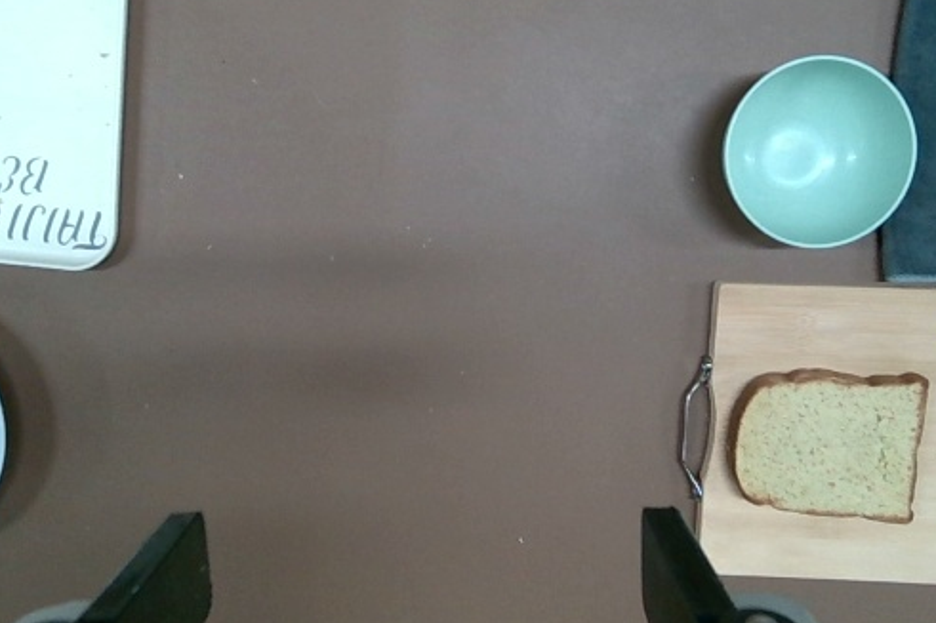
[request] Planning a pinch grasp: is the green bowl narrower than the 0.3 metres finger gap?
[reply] yep
